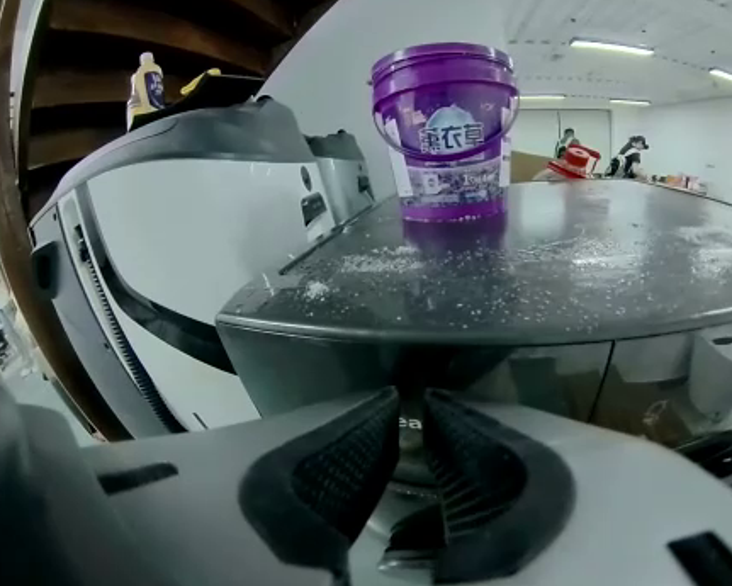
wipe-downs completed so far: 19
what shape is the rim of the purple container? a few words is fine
round, like a circle

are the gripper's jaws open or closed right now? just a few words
nearly closed, small gap

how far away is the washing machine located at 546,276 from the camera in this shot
11.0 cm.

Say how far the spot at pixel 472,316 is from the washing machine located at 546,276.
5.2 cm.

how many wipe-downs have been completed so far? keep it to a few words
19 wipe-downs

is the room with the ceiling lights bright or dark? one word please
bright

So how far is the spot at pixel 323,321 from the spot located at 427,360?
5.1 cm.

